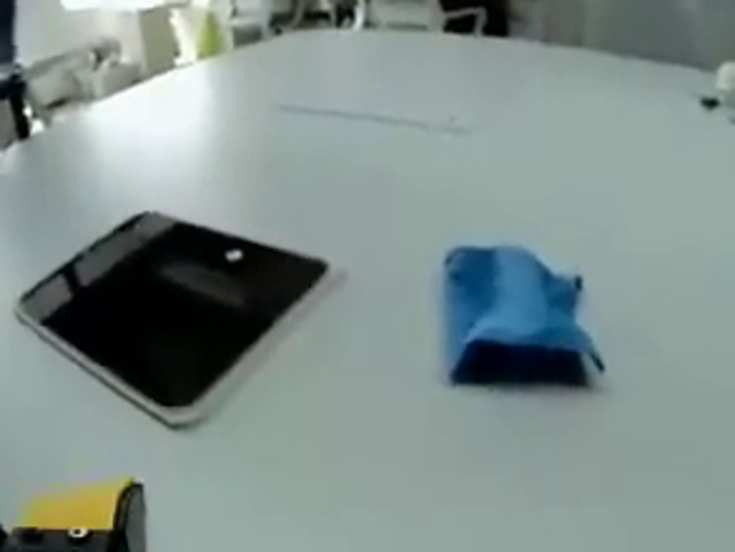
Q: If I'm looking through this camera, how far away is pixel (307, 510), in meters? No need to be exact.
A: about 0.22m
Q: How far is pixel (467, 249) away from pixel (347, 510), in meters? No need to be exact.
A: about 0.19m
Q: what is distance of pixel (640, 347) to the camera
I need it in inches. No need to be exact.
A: about 11in
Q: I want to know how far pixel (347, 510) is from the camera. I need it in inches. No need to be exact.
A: about 9in
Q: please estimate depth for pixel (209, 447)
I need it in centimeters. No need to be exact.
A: about 26cm
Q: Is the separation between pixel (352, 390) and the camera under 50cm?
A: yes
